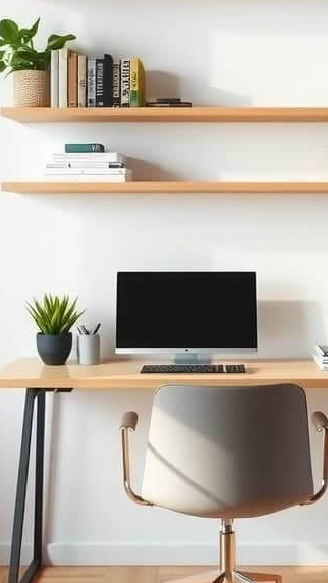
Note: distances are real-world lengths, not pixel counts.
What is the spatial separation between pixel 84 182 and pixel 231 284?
641 mm

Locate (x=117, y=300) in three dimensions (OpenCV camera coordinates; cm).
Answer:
(-17, 3, 335)

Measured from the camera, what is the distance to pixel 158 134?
3433 millimetres

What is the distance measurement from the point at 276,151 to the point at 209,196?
303mm

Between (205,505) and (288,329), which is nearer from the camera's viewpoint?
(205,505)

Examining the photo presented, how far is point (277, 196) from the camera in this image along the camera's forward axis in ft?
11.2

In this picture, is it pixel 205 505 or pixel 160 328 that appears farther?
pixel 160 328

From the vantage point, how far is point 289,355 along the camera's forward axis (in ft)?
11.3

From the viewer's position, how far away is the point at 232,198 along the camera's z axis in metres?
3.43

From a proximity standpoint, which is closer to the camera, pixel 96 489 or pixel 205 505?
pixel 205 505

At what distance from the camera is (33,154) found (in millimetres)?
3476

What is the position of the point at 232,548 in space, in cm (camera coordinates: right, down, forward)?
(22, 81, 297)

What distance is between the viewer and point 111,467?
3533mm

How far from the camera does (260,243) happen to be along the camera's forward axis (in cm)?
344

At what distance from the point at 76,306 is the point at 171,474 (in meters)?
1.01

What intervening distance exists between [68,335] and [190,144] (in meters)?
0.84

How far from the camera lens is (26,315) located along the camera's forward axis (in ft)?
11.6

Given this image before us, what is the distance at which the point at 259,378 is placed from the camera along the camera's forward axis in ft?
9.83

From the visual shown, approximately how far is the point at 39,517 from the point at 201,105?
164 cm

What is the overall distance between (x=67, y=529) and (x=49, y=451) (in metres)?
0.30

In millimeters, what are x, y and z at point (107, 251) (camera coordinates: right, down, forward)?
(-212, -152, 3485)
